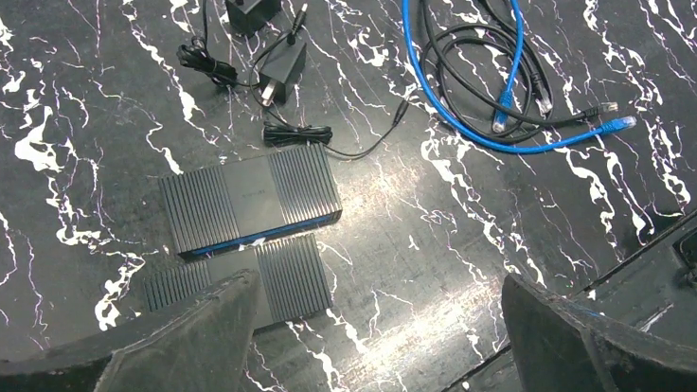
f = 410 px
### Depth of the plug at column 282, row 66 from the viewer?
36.2 centimetres

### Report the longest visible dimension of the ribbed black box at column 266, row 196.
13.5 centimetres

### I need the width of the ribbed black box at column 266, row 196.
6.8 centimetres

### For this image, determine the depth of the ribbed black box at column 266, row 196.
34.6 centimetres

